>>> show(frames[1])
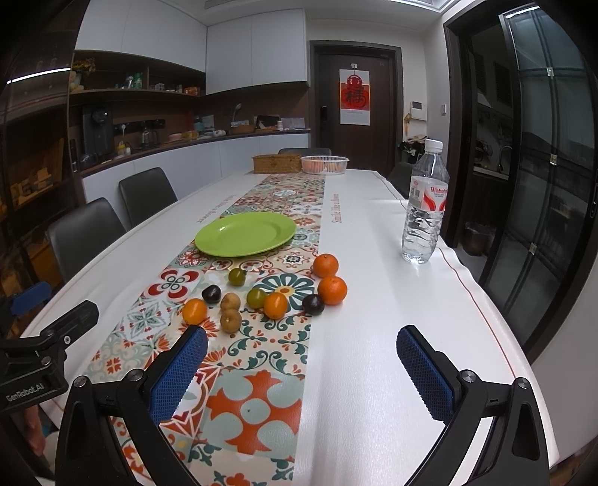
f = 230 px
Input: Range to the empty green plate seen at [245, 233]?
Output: 19.5 inches
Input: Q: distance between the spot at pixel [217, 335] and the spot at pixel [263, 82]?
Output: 85.9 inches
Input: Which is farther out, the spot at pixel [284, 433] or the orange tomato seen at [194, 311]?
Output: The orange tomato seen at [194, 311]
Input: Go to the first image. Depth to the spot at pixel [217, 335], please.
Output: 10.1 inches
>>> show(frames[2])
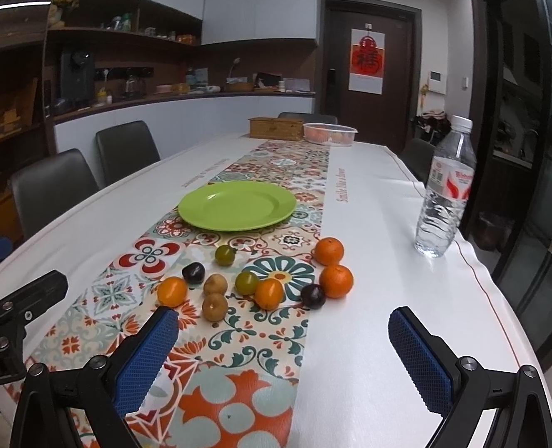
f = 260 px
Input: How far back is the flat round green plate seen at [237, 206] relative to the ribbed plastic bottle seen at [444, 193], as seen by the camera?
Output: 7.0 inches
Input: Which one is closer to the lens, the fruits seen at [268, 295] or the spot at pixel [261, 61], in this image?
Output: The fruits seen at [268, 295]
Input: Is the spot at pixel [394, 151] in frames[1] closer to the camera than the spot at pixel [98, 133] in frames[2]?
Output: Nope
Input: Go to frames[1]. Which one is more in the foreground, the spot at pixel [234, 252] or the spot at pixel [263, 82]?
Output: The spot at pixel [234, 252]
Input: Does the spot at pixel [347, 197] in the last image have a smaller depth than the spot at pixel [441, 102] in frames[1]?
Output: Yep
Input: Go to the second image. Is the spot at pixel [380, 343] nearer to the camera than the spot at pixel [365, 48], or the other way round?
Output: The spot at pixel [380, 343]
